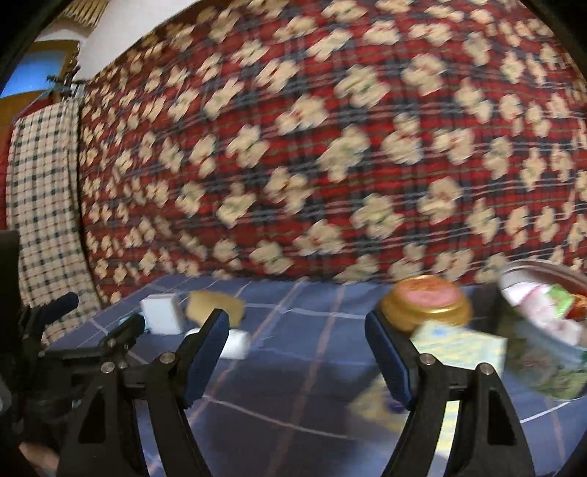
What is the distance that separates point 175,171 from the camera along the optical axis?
1.307ft

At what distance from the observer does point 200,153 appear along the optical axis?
0.37 meters

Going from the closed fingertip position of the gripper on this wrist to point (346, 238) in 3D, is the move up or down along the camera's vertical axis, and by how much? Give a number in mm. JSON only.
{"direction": "up", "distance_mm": 59}

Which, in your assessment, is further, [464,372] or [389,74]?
[389,74]

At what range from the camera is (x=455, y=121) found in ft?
0.79

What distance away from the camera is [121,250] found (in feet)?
1.93

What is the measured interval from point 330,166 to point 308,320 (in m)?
0.23

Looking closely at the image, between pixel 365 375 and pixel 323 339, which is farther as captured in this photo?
pixel 323 339

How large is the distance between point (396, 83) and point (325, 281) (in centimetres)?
36.0

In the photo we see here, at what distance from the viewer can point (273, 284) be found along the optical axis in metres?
0.42

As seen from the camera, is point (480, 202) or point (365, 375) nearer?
point (365, 375)

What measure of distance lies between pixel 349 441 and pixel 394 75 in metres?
0.45

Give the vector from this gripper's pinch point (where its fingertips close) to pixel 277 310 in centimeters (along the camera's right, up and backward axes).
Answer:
(-3.0, -5.3, -20.8)

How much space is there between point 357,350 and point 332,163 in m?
0.26

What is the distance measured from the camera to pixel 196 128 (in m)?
0.35

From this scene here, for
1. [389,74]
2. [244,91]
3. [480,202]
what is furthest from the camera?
[244,91]

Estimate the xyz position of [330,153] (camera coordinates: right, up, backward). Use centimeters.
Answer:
(5.1, 14.9, -31.1)

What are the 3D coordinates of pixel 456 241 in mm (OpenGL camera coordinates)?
(275, 18, -315)

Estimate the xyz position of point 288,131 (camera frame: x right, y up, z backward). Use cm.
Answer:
(-1.1, 18.8, -31.4)

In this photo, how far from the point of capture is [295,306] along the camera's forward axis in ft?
1.13

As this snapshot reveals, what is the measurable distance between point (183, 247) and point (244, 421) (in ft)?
1.43

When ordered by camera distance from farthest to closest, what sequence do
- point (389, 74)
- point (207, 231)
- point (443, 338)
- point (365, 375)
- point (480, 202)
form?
point (207, 231), point (480, 202), point (389, 74), point (365, 375), point (443, 338)

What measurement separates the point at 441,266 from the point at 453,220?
3.36 inches

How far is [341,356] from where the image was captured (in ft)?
0.76

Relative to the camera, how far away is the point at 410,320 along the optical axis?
0.22 metres

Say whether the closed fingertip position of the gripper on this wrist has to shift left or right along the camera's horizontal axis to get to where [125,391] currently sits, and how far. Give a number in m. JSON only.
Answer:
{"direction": "left", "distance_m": 0.065}

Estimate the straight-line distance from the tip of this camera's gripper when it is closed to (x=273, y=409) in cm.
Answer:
11.6
